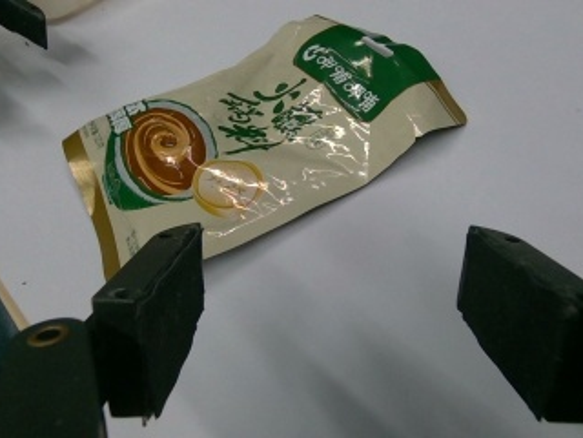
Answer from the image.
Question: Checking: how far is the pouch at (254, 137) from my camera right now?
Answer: Approx. 188 mm.

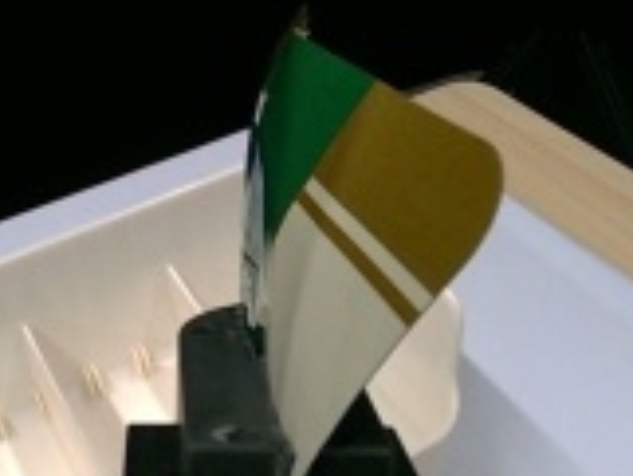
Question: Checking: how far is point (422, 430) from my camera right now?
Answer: Approx. 339 mm.

